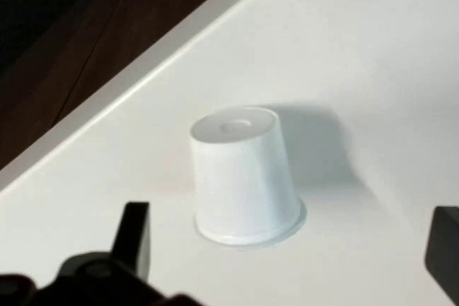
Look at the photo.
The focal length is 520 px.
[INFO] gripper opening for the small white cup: 4 cm.
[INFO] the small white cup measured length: 6 cm.
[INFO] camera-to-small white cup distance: 21 cm.
